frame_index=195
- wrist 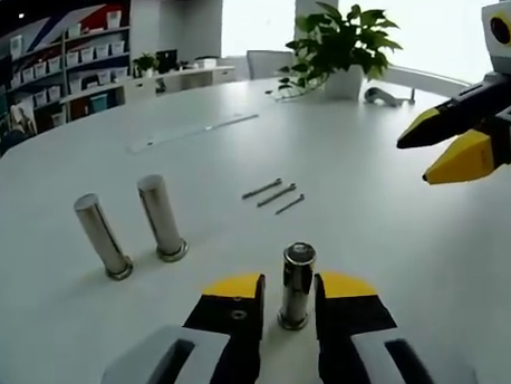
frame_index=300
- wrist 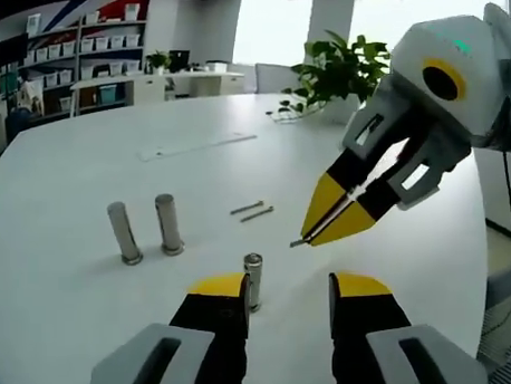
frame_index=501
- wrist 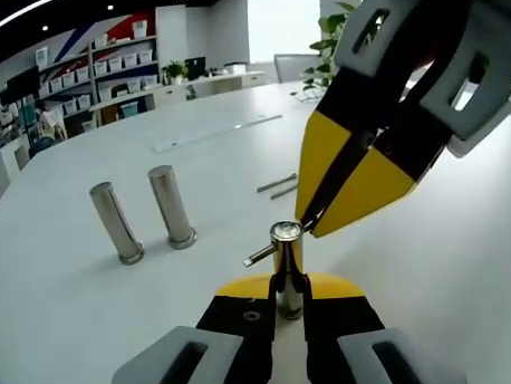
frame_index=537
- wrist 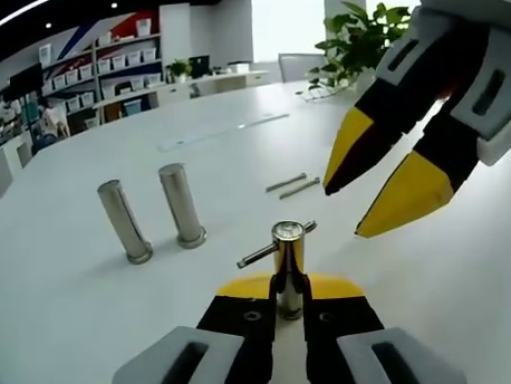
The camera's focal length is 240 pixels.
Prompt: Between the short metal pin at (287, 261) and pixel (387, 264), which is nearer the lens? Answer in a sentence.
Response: Looking at pixel (387, 264) and the short metal pin at (287, 261), what sits nearer the lens is the short metal pin at (287, 261).

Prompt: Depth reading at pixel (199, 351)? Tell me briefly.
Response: The camera is separated from pixel (199, 351) by 59 mm.

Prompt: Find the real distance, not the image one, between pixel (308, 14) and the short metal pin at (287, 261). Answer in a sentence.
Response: The 3D distance between pixel (308, 14) and the short metal pin at (287, 261) comes to 3620 mm.

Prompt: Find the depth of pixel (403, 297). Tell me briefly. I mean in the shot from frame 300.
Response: In camera coordinates, pixel (403, 297) has a depth of 192 mm.

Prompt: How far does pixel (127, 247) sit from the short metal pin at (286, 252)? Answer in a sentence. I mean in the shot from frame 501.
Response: The distance from the short metal pin at (286, 252) to pixel (127, 247) is 133 mm.

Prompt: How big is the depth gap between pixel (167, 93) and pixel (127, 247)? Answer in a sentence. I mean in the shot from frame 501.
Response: The front-to-back separation from pixel (127, 247) back to pixel (167, 93) is 2248 mm.

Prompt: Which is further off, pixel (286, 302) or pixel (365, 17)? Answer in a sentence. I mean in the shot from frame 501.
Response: Checking pixel (286, 302) against pixel (365, 17), the farther from the camera turns out to be pixel (286, 302).

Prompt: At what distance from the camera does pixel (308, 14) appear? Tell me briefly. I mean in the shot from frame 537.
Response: The picture puts pixel (308, 14) at a depth of 2605 mm.

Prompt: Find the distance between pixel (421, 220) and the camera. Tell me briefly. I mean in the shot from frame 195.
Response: Measured from the camera, pixel (421, 220) is 190 mm away.

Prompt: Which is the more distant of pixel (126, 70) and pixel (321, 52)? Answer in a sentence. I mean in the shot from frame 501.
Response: Of pixel (126, 70) and pixel (321, 52), the one farther from the camera is pixel (126, 70).

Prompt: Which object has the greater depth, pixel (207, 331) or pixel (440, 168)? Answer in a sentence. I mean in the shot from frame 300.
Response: Of pixel (207, 331) and pixel (440, 168), the one with the larger depth is pixel (440, 168).

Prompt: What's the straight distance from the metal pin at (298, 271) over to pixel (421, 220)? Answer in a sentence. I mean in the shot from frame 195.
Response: The Euclidean distance from the metal pin at (298, 271) to pixel (421, 220) measures 175 mm.

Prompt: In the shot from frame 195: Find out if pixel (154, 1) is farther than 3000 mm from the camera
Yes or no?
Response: Yes

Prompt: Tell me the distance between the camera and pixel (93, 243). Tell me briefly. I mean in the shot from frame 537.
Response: The camera sees pixel (93, 243) at a depth of 187 mm.

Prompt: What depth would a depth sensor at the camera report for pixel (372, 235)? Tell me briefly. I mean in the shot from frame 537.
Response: The range from the camera to pixel (372, 235) is 94 mm.

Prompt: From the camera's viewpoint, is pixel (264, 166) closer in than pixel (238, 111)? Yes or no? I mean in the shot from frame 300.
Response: Yes

